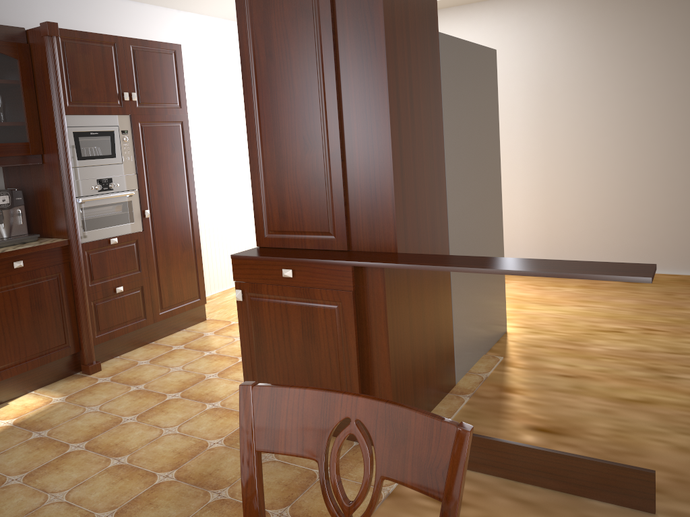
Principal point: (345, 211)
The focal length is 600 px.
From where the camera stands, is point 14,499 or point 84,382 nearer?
point 14,499

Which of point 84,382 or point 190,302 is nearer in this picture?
point 84,382

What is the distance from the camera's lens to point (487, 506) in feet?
6.71

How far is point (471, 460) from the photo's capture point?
2.25m

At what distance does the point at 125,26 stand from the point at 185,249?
1.77 metres

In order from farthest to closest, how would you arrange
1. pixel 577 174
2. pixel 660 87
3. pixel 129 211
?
pixel 577 174 > pixel 660 87 > pixel 129 211

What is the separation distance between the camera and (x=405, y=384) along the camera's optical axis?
2.51 meters

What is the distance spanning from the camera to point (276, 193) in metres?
2.70

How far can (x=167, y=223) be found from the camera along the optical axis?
13.5ft

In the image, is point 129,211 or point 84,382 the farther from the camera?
point 129,211

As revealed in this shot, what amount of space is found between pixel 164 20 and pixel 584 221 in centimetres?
396

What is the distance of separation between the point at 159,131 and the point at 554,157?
11.1 feet

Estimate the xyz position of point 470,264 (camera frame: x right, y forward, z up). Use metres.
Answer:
(0.45, 2.13, -0.19)

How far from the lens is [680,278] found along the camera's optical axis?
188 inches

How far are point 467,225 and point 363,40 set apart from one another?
4.01 feet

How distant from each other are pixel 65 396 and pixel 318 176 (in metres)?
1.92

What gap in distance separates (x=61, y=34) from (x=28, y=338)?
1.73 meters

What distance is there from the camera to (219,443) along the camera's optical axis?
2.59m

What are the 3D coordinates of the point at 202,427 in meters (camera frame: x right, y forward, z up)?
(-0.66, 2.75, -1.00)

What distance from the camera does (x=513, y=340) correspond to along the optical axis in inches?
143

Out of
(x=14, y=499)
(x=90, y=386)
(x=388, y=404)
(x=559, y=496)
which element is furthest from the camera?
(x=90, y=386)

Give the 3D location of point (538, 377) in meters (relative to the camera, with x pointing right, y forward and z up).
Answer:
(1.00, 3.07, -0.86)

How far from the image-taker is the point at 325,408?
2.61 ft
